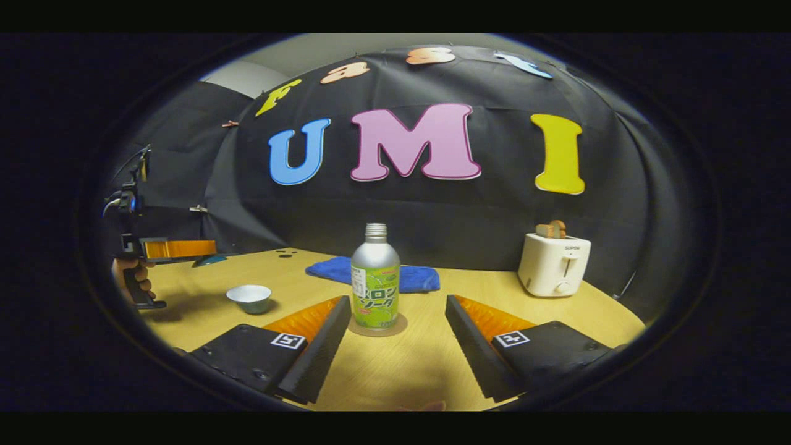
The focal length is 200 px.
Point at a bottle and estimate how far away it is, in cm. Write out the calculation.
Position in the image: (374, 258)
Edge pixels: (351, 276), (399, 276)
Apparent size = 399 − 351 = 48 px
Physical size ≈ 6.3 cm
Depth = focal length × physical size / apparent size = 200 × 6.3 / 48 = 26.2 cm
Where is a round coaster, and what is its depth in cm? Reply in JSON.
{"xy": [369, 332], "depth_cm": 26.3}
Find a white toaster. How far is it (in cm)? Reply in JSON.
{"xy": [553, 264], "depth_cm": 30.6}
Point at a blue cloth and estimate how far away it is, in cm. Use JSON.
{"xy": [418, 277], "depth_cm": 48.0}
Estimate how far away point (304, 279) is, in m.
0.464
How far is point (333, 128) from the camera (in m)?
0.539
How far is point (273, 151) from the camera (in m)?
0.585
